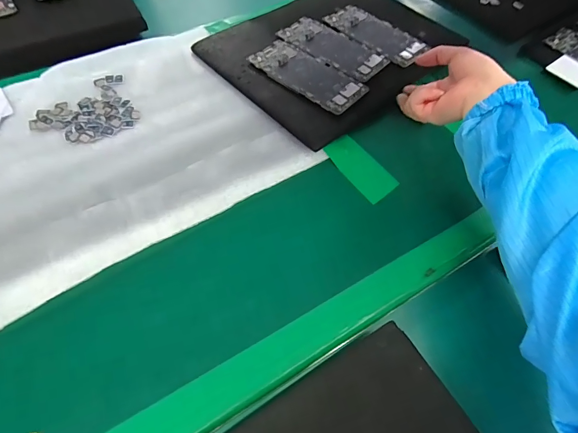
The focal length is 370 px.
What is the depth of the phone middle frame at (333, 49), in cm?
53.8
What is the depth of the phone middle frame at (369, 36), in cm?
55.6
